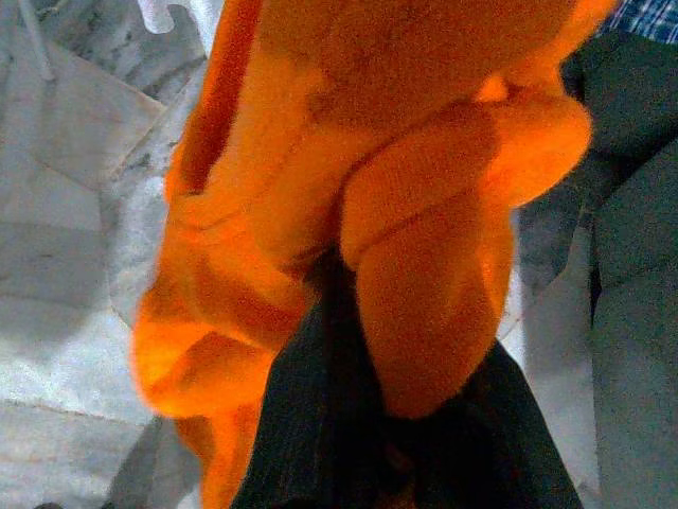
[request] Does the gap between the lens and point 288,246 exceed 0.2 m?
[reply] No.
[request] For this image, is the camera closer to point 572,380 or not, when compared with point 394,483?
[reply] No.
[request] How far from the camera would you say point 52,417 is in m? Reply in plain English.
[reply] 0.628 m, roughly.
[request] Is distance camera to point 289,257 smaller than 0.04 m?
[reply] No.
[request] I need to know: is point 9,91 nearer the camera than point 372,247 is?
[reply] No.
